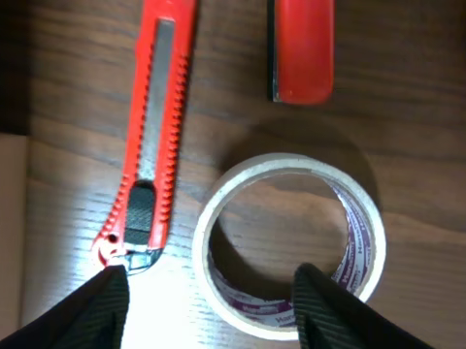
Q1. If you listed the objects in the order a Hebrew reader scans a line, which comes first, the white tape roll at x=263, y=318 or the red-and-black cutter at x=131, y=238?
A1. the white tape roll

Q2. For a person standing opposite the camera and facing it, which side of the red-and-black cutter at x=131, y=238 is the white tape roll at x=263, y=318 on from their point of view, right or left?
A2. left

